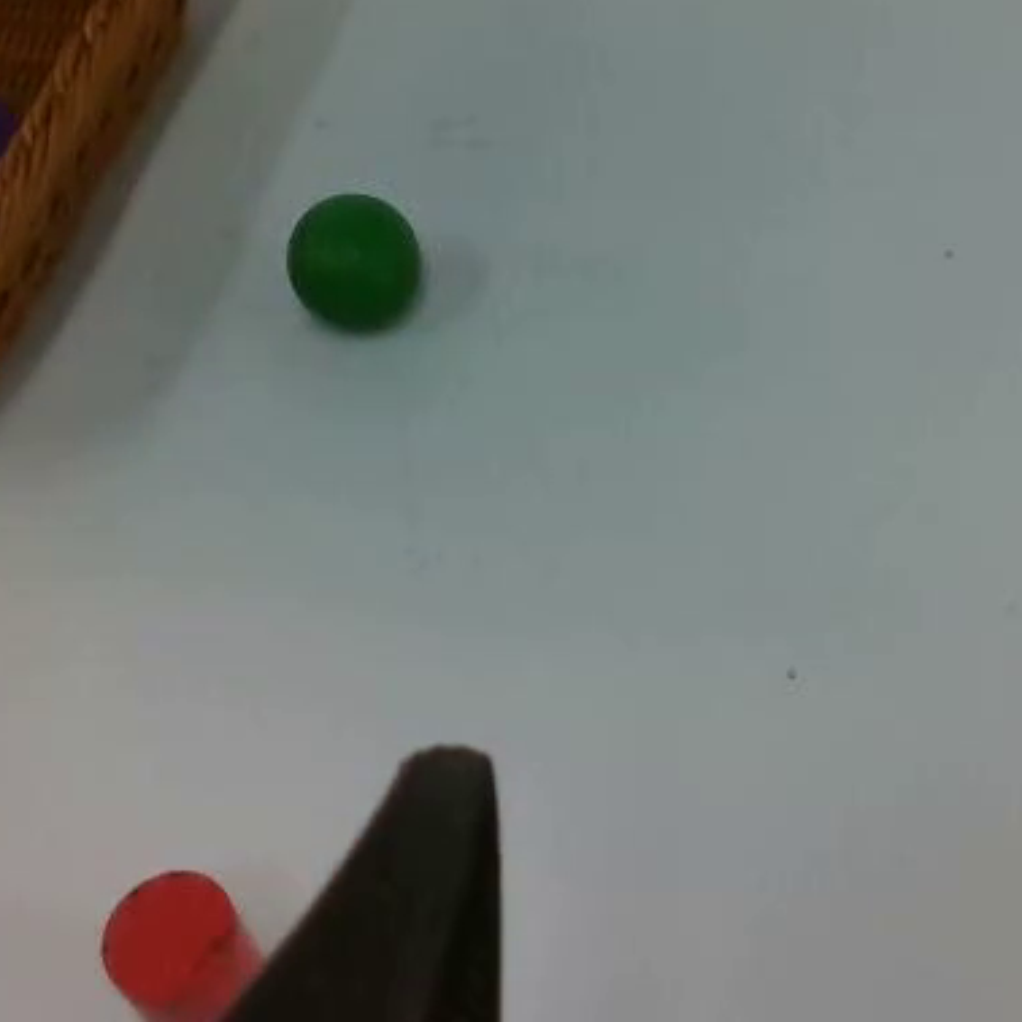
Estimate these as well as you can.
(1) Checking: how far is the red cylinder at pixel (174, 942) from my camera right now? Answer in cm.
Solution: I'd say 35.7 cm.
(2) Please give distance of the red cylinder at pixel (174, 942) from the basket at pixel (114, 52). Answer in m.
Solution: roughly 0.333 m
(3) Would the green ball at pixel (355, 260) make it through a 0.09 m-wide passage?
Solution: yes
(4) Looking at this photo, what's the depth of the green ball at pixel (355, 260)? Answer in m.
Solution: It's about 0.524 m away.
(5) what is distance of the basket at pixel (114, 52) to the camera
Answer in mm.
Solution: About 576 mm.
